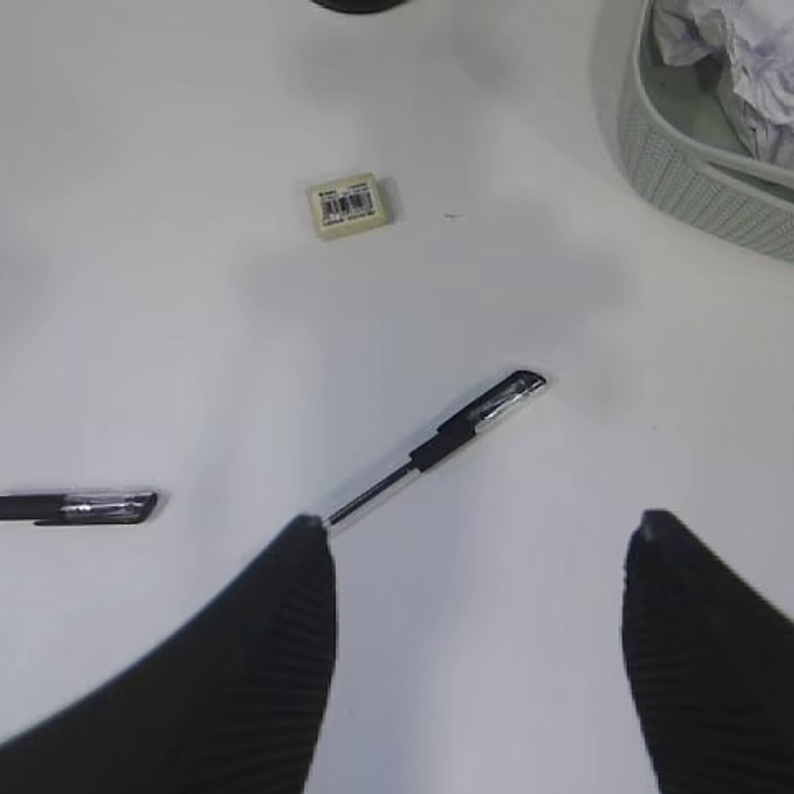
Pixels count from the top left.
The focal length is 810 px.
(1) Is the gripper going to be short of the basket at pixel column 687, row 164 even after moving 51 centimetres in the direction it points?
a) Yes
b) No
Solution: b
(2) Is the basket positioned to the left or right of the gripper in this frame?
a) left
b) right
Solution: b
